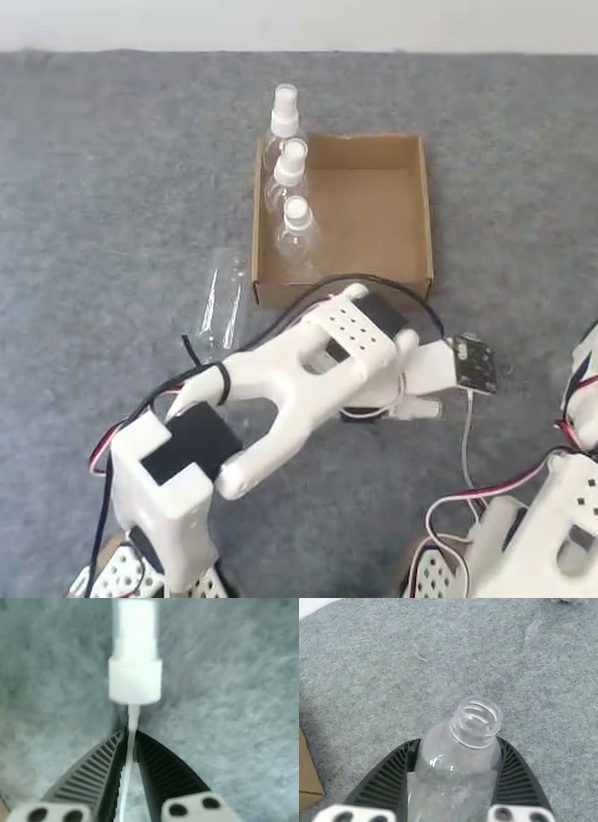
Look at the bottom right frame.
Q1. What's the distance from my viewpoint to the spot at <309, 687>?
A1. I'd estimate 31.7 cm.

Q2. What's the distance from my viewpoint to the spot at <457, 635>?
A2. I'd estimate 33.0 cm.

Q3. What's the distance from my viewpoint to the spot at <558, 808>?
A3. I'd estimate 21.2 cm.

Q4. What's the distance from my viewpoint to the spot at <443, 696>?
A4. I'd estimate 28.4 cm.

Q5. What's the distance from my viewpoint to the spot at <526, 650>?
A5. I'd estimate 30.3 cm.

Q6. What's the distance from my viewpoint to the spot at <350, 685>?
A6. I'd estimate 31.0 cm.

